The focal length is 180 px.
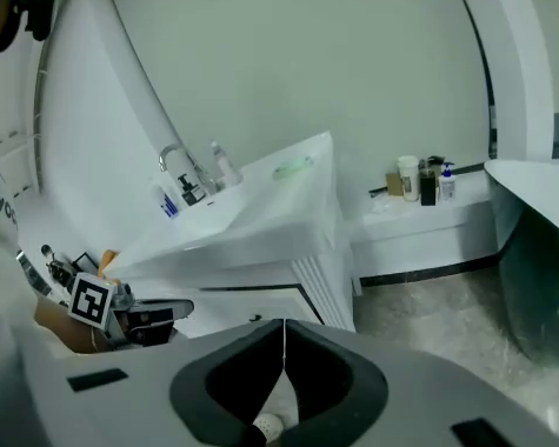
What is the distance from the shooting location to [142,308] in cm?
20.8

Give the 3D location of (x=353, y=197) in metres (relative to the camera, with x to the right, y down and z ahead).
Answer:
(0.313, -0.115, 0.716)

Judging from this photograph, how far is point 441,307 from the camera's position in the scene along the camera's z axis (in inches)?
23.14

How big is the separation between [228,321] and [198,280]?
195mm

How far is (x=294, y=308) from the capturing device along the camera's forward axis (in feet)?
1.06

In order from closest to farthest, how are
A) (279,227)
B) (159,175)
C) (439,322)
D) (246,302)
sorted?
1. (279,227)
2. (246,302)
3. (439,322)
4. (159,175)

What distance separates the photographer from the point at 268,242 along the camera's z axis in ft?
0.65

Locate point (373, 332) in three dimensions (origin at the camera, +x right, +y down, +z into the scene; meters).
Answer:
(0.427, 0.496, 0.668)

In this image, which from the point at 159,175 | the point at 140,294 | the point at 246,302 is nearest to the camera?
the point at 246,302

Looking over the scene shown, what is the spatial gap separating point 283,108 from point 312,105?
0.13 m

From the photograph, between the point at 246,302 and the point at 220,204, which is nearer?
the point at 246,302

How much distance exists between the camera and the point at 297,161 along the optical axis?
513mm

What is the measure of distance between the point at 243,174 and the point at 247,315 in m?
0.50

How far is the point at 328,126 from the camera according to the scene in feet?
2.30

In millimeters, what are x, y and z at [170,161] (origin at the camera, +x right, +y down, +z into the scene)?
(-539, -307, 790)

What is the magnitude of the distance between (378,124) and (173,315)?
898mm

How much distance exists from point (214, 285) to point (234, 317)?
134mm

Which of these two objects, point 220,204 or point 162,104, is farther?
point 162,104

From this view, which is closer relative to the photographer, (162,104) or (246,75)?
(246,75)

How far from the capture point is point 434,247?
0.64 metres

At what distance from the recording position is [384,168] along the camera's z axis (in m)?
0.72

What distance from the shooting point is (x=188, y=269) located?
30.1 centimetres

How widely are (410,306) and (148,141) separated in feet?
4.96
